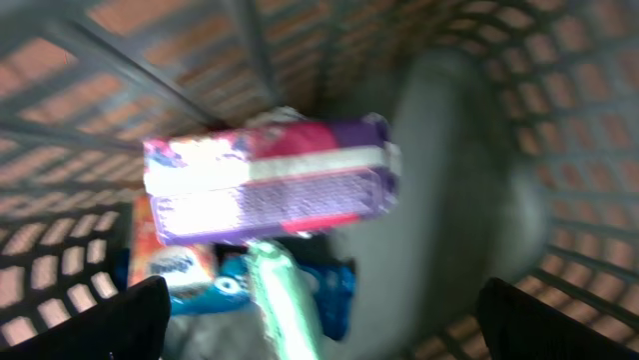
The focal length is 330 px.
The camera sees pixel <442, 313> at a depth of 31.0 centimeters.
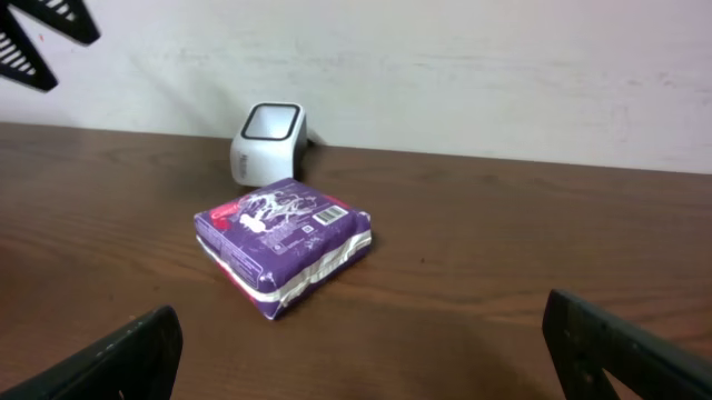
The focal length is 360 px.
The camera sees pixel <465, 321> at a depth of 30.4 centimeters.
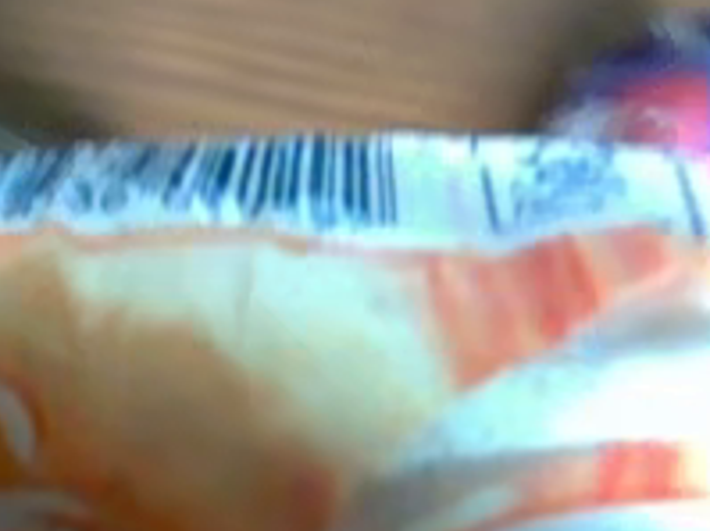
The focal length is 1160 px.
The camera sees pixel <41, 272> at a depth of 5.3 centimeters.
